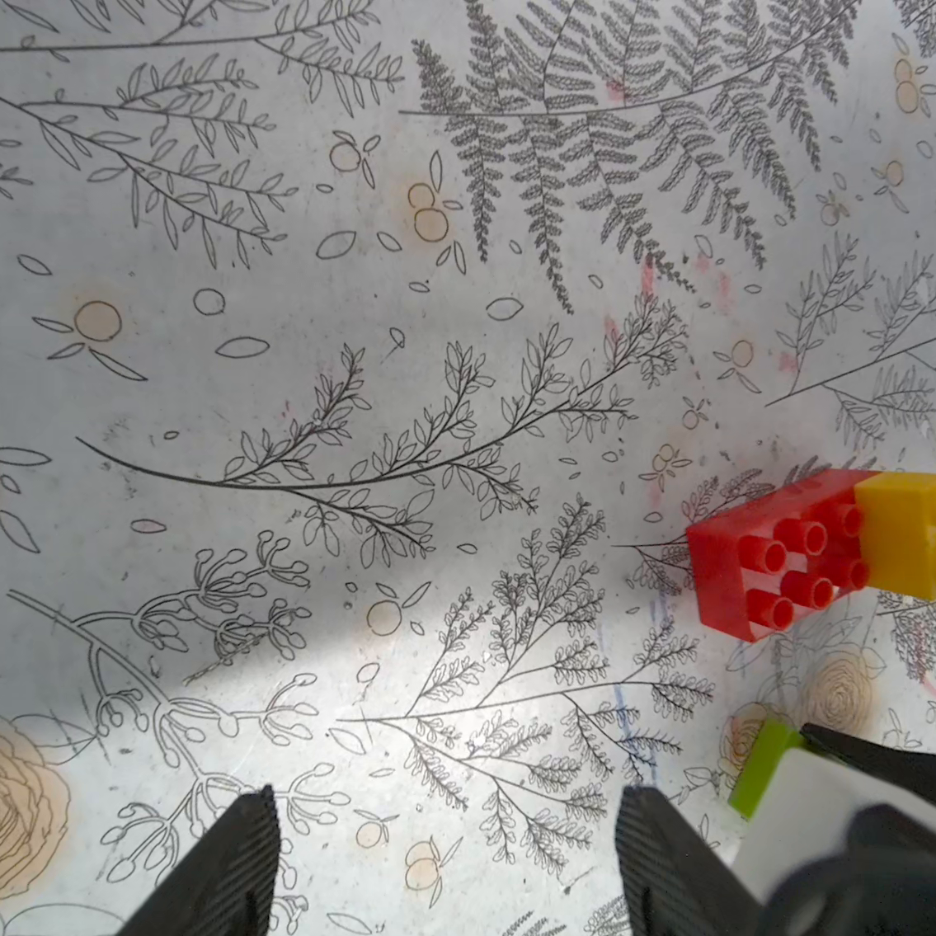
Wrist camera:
> To set a sponge in the same half of the image as the red studded plastic brick near <778, 558>, should the robot put it in the right or left half?
A. right
B. left
A
> With the picture turned half a revolution, where would the gripper lie relative to the small yellow plastic brick near <915, 510>, right or left?
A. right
B. left
A
